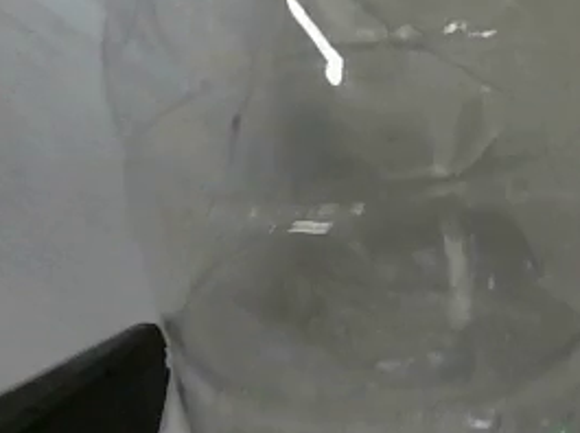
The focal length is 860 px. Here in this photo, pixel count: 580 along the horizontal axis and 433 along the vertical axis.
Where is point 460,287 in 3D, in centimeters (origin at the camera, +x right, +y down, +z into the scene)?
(2.9, 1.2, 14.6)

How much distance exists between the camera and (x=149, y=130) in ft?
0.483

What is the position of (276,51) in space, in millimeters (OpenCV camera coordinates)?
(-2, -25, 133)

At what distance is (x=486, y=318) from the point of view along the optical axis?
0.484 feet

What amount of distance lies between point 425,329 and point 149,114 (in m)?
0.059

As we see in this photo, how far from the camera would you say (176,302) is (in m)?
0.163

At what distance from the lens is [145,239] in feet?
0.522

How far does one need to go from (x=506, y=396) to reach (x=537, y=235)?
0.033m

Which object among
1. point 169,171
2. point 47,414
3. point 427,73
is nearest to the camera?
point 47,414

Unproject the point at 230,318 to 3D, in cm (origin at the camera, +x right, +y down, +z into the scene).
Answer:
(-1.0, 1.8, 15.8)

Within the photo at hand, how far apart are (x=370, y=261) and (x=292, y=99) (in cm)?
3.1

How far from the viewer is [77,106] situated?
0.149 m

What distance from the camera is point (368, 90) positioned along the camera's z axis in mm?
132

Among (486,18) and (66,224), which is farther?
(66,224)

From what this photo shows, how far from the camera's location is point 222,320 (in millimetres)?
160

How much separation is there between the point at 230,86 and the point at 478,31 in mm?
39

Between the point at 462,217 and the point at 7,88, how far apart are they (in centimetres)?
7.8

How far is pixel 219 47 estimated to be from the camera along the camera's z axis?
0.443 feet

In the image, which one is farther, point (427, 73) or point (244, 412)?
point (244, 412)

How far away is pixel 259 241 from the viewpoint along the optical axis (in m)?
0.150

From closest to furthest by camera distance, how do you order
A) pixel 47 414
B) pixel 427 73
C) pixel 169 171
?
pixel 47 414, pixel 427 73, pixel 169 171
